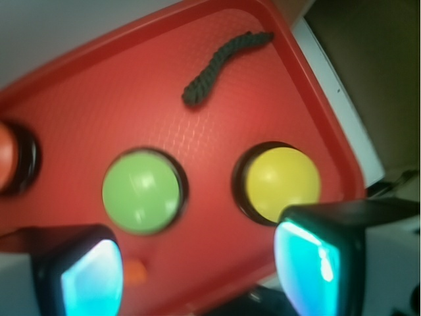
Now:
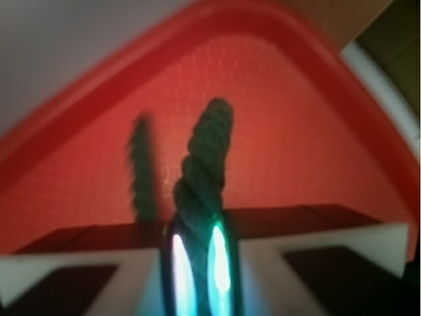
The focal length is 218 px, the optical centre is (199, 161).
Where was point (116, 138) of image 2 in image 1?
[162, 49]
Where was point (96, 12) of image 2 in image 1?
out of view
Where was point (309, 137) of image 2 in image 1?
[263, 71]
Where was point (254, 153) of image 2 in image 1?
[230, 72]
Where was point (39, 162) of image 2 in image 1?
[121, 53]
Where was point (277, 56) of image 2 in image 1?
[257, 25]
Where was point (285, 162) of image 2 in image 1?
[246, 80]
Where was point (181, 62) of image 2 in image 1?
[204, 17]
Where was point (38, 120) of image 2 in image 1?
[128, 30]
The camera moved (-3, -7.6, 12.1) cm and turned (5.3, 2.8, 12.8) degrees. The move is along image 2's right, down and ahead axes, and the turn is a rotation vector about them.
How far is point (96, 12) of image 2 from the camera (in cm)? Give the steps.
Match in image 1: out of view, so can't triangulate
Depth ≈ 13.5 cm
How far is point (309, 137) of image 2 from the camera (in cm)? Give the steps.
Match in image 1: (263, 71)
Lens distortion: small
Without the rotation = (263, 71) rotated by (-5.3, -2.8, -12.8) degrees = (231, 84)
Disparity in x = 231 - 309 = -78 px
Pixels from centre = 231 - 199 = 32 px
Depth = (focal length · move right - pixels from centre · move ahead) / disparity = (218 · (-3) - 32 · 12.1) / (-78) = (-654 - 387.2) / (-78) = -1041.2 / (-78) = 13.3 cm
